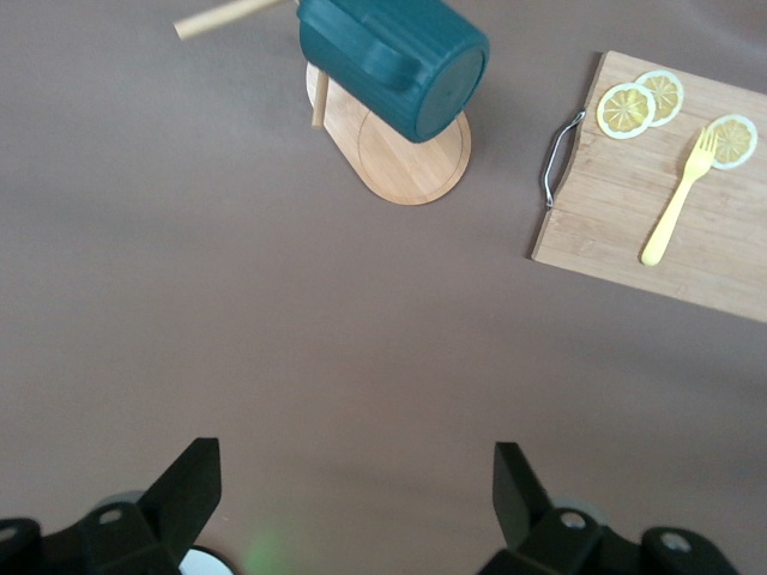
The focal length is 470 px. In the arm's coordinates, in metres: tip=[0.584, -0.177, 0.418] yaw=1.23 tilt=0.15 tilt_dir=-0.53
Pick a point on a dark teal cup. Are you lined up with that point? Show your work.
Dark teal cup: pixel (409, 56)
Where the gripper would land: (388, 263)
Gap right in the picture ≈ 0.022 m
Gap up in the picture ≈ 0.164 m
Picture right, in the arm's axes = (cos(yaw), sin(yaw)) = (cos(1.23), sin(1.23)) = (0.334, 0.942)
Picture up, in the arm's axes = (-sin(yaw), cos(yaw)) = (-0.942, 0.334)
Move = gap right × picture right + gap up × picture up = 0.022 × (0.334, 0.942) + 0.164 × (-0.942, 0.334) = (-0.147, 0.076) m
New position = tip + move = (0.584, -0.177) + (-0.147, 0.076) = (0.437, -0.101) m
Distance to move = √((-0.147)² + 0.076²) = 0.165 m
Lined up (within 0.02 m)? 0.165 ≥ 0.02, so no
